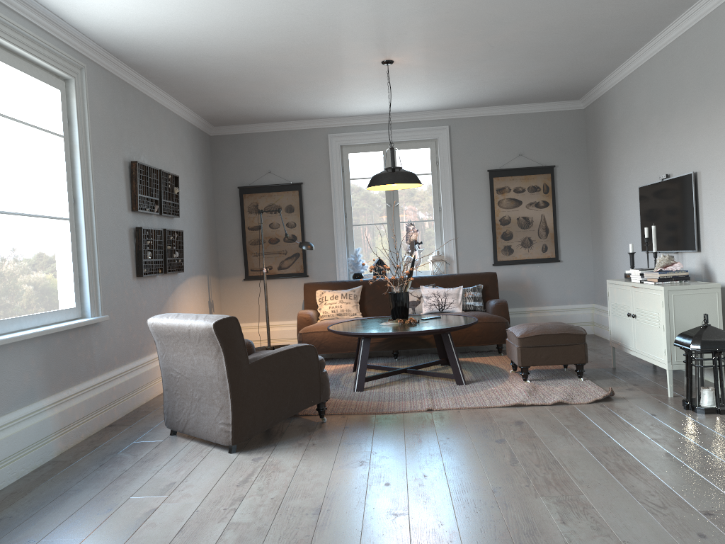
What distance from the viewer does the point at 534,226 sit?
7395mm

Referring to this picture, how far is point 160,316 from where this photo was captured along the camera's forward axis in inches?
157

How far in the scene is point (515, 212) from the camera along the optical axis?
24.3 feet

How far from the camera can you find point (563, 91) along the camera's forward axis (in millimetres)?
6845

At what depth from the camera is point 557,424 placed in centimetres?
380

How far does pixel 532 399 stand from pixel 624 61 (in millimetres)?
3422

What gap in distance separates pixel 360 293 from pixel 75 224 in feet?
10.6

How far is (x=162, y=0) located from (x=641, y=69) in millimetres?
4175

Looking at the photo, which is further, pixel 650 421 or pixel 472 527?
pixel 650 421

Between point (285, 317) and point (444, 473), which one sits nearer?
point (444, 473)

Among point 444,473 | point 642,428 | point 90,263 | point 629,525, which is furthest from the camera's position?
point 90,263

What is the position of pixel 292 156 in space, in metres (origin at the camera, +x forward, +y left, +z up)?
(7.56, 0.84, 1.34)

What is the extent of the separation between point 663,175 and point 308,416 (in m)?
3.53

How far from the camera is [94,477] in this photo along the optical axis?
11.0ft

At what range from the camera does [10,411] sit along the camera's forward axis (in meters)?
3.43

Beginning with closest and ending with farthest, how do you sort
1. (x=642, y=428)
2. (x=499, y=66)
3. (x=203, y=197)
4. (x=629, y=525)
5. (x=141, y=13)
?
(x=629, y=525) < (x=642, y=428) < (x=141, y=13) < (x=499, y=66) < (x=203, y=197)

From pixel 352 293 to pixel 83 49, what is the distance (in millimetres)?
3511

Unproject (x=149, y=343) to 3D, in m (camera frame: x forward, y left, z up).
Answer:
(5.38, 1.83, -0.64)

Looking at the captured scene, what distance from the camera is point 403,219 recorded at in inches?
298

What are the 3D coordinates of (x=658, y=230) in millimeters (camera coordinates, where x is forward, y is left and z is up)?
(5435, -2559, 323)

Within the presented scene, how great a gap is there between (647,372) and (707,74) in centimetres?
233

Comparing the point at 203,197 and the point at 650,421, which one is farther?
the point at 203,197

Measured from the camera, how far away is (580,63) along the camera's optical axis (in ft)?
19.0
